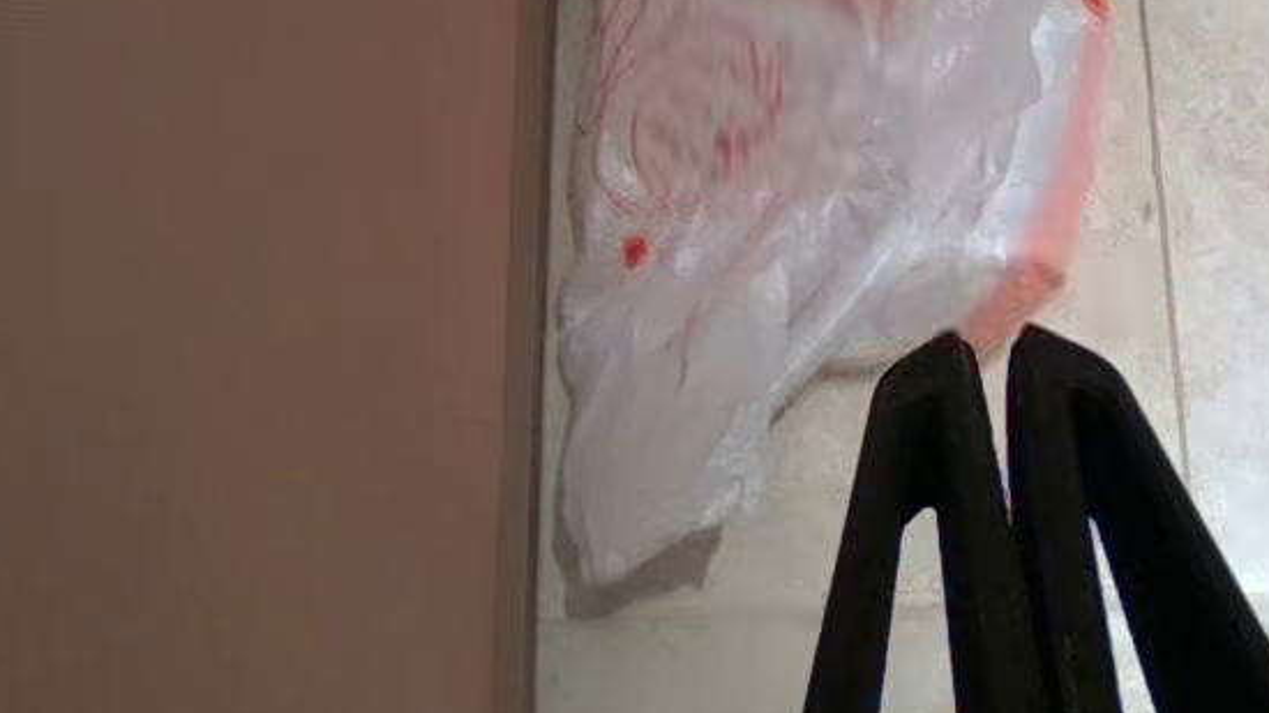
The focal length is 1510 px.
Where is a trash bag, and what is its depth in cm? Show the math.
Position in the image: (843, 74)
Edge pixels: (575, 132), (1091, 160)
Apparent span = sqrt((1091 - 575)^2 + (160 - 132)^2) = 517 px
Real span: about 23.8 cm
Distance = focal length * real span / apparent span = 1510 * 23.8 / 517 = 69.5 cm
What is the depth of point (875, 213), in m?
0.64
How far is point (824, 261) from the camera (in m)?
0.63
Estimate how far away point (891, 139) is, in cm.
65.5
